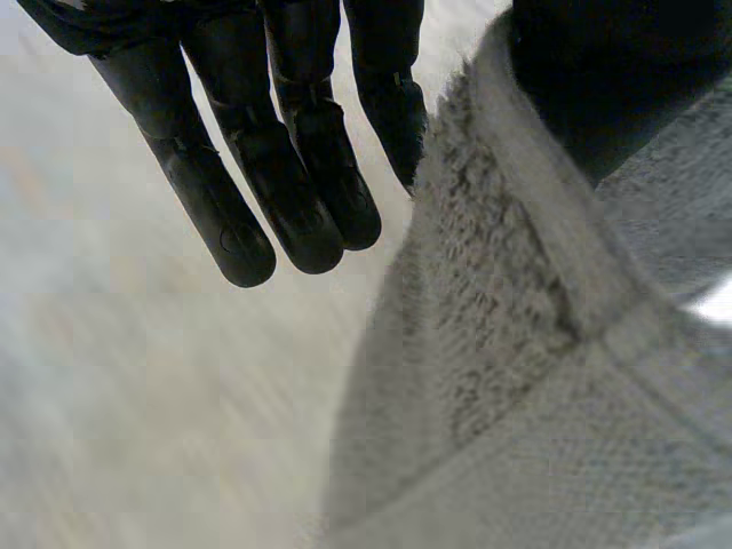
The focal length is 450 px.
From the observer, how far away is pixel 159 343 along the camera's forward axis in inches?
21.00

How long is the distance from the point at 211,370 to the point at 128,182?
9.99 inches

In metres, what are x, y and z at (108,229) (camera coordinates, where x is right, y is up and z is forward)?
(-0.312, 0.059, 0.538)

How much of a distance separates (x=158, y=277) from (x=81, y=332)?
0.103 meters

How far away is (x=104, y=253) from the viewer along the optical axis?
1.746 feet

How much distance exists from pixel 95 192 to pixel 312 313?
30.3cm

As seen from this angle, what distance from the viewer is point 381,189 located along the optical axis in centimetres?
64.7

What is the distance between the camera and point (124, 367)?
51.8 cm

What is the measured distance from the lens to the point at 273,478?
1.785 feet

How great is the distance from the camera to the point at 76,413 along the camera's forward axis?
498 mm

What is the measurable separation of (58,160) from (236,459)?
417mm

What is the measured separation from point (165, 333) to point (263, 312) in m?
0.118

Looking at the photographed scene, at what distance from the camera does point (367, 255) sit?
625 mm

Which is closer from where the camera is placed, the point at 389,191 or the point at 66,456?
the point at 66,456

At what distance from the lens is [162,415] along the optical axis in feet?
1.712

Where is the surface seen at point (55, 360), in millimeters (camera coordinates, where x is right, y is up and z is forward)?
(-350, -93, 500)

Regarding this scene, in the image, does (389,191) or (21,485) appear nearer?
(21,485)

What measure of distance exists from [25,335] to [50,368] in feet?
0.151

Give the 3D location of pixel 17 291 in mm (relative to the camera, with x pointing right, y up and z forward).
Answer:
(-394, -14, 501)

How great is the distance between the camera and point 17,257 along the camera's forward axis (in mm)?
506
